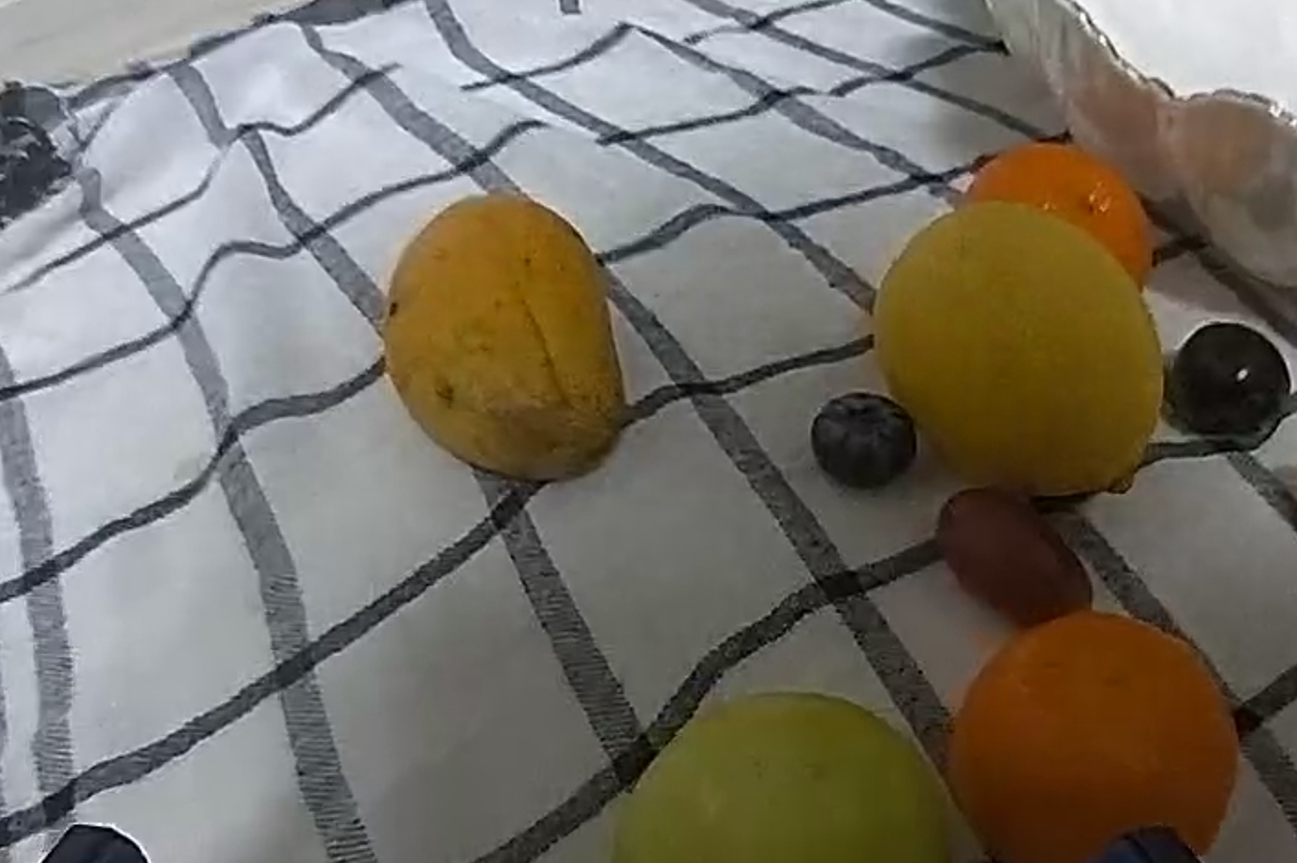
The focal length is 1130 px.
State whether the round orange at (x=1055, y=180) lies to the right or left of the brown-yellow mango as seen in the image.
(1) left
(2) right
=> (2) right
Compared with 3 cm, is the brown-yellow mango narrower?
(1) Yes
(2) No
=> (2) No
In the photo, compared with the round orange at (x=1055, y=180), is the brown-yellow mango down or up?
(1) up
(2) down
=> (2) down
